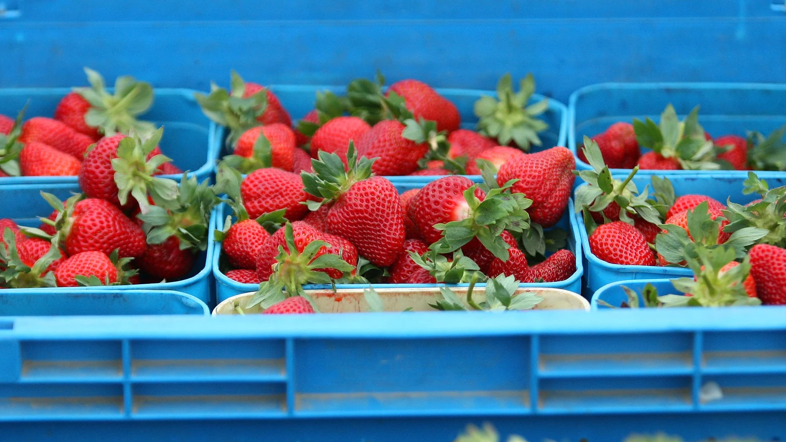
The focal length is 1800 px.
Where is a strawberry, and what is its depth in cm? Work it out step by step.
Pixel: (358, 205)
Endpoints: (320, 154), (397, 258)
Size in pixels = √((397 - 320)² + (258 - 154)²) = 129 px
Physical size ≈ 6.4 cm
Distance from the camera = focal length × physical size / size in pixels = 1800 × 6.4 / 129 = 89.3 cm
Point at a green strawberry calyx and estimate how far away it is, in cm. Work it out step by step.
Pixel: (512, 114)
Endpoints: (495, 91), (539, 143)
Size in pixels = √((539 - 495)² + (143 - 91)²) = 68 px
Physical size ≈ 4.0 cm
Distance from the camera = focal length × physical size / size in pixels = 1800 × 4.0 / 68 = 105.9 cm
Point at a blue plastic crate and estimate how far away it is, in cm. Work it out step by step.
Pixel: (399, 183)
Endpoints: (212, 257), (579, 243)
Size in pixels = √((579 - 212)² + (257 - 243)²) = 367 px
Physical size ≈ 18.7 cm
Distance from the camera = focal length × physical size / size in pixels = 1800 × 18.7 / 367 = 91.7 cm
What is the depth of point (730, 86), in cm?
105.7
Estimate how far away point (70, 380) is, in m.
0.705
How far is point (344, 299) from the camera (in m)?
0.849
